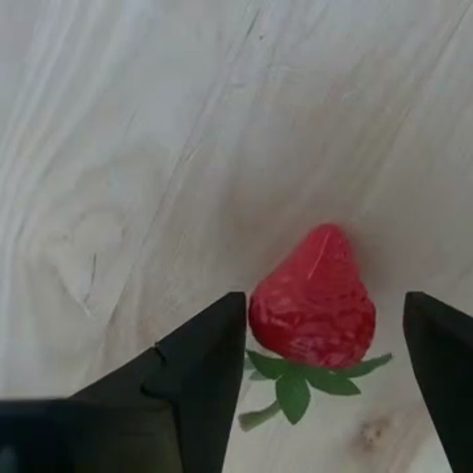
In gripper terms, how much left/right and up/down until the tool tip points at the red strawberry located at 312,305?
left: 0.2 inches, then up: 0.3 inches
